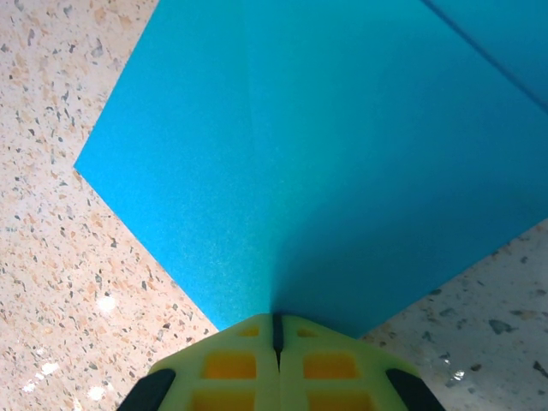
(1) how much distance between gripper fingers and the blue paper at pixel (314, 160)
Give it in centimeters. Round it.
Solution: 5 cm
